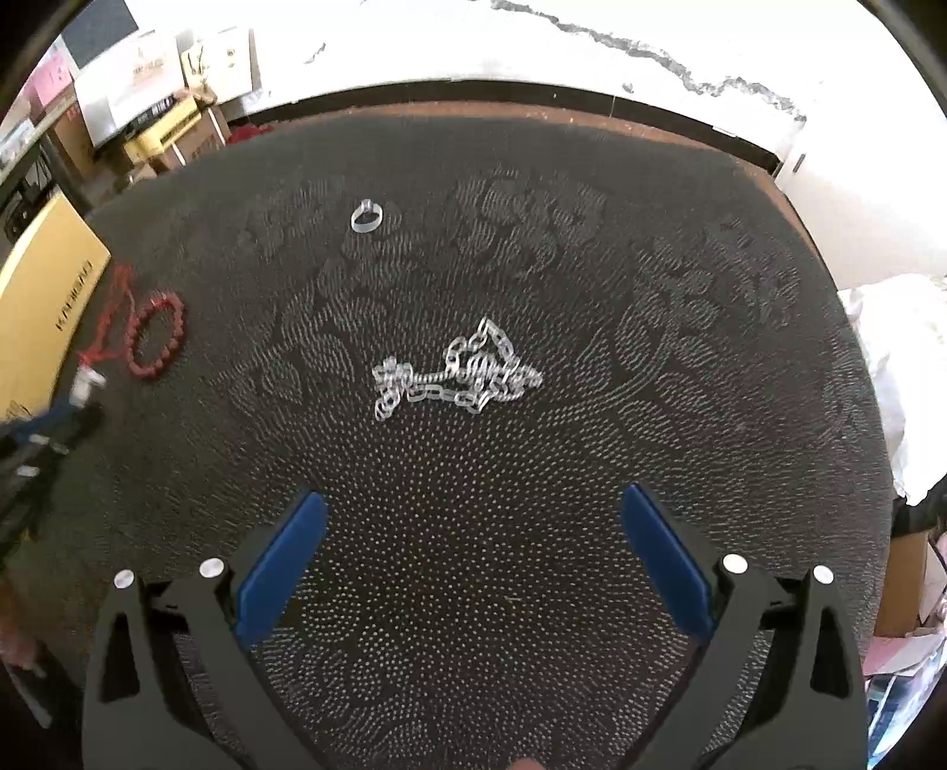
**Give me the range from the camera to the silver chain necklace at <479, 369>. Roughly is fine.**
The camera is 0.15 m from the silver chain necklace at <479, 369>.

